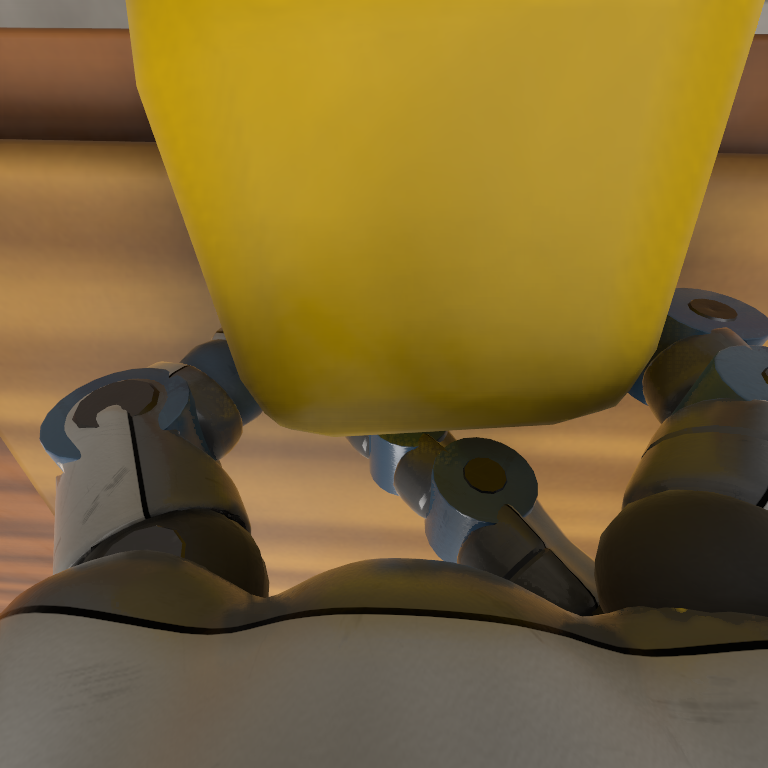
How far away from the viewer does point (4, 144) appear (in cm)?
9.8

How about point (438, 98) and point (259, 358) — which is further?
point (259, 358)

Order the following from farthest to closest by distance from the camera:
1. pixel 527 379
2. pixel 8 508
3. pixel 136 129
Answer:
1. pixel 8 508
2. pixel 136 129
3. pixel 527 379

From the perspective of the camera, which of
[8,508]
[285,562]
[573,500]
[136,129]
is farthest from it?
[8,508]

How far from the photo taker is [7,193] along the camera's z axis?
0.10 m

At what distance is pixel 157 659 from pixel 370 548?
15.0 cm

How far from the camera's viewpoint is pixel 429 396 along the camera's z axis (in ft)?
0.23

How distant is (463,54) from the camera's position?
4.4cm

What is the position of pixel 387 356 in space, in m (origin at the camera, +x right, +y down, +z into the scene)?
(0.001, -0.005, 0.066)

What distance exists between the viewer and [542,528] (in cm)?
7.8

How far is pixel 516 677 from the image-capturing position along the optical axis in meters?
0.03

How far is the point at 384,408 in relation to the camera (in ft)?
0.24

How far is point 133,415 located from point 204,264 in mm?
32

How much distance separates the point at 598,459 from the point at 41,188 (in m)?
0.19

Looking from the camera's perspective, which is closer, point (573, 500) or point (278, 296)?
point (278, 296)

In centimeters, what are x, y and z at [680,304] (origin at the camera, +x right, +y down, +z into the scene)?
(6.4, -1.7, 8.2)

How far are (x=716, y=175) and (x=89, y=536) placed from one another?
5.87 inches

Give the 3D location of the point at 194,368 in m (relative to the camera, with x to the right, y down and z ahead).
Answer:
(-0.043, -0.004, 0.087)

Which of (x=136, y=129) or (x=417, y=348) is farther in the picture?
(x=136, y=129)

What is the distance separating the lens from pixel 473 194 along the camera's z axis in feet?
0.17

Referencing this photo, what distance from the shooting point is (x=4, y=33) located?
0.309 feet

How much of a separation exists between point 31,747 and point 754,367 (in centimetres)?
10.2

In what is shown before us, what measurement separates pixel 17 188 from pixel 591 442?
0.625 feet
